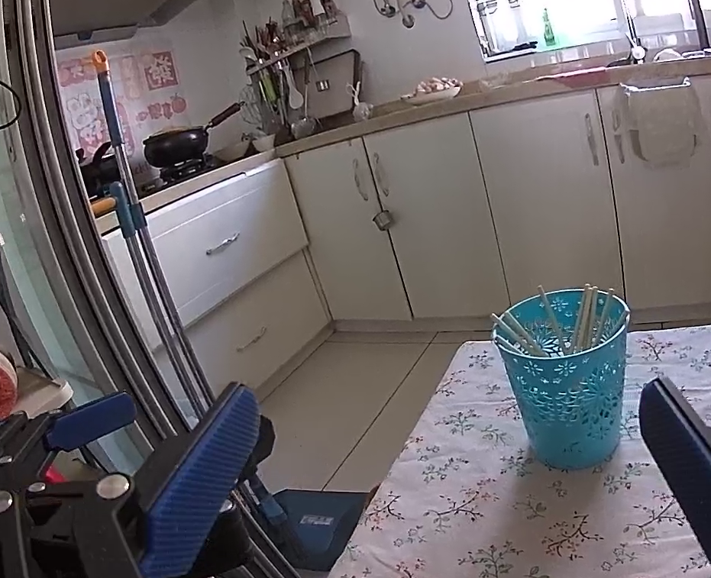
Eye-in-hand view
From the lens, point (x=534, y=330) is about 0.46 meters away.
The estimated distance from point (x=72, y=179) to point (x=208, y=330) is 0.92 meters.
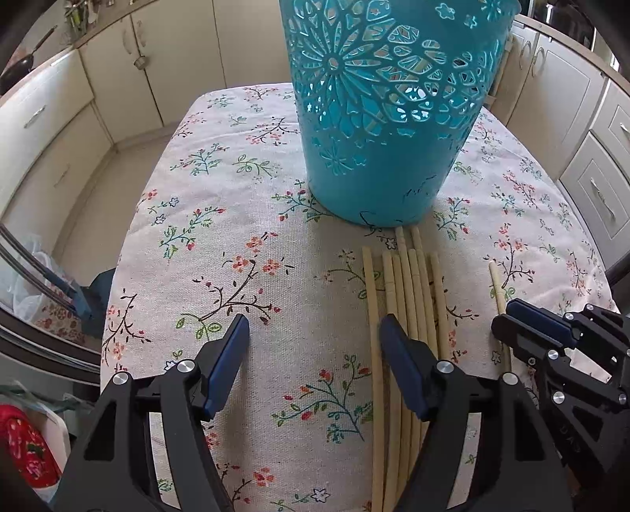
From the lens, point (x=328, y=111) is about 0.10 meters away.
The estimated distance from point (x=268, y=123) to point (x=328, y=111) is 0.15 meters.
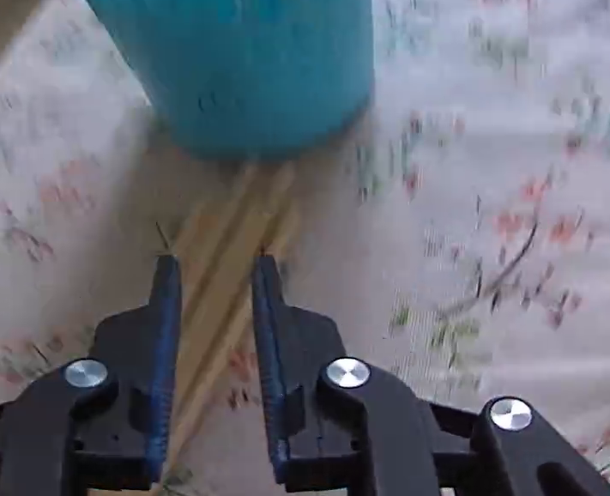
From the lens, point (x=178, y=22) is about 0.15 meters away.
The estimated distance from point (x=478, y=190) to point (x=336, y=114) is 0.06 meters.
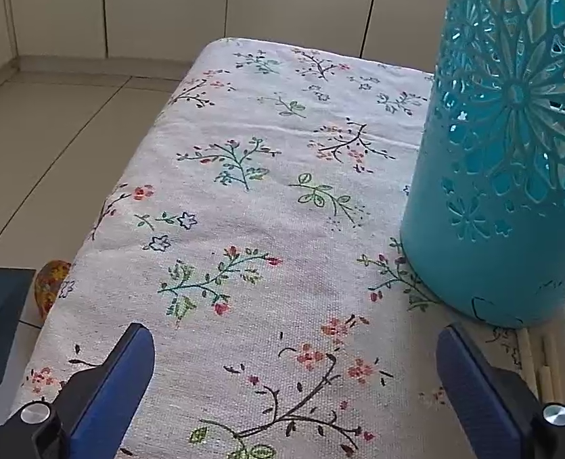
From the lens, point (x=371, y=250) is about 0.19 meters away.
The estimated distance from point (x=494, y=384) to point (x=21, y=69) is 1.51 meters.
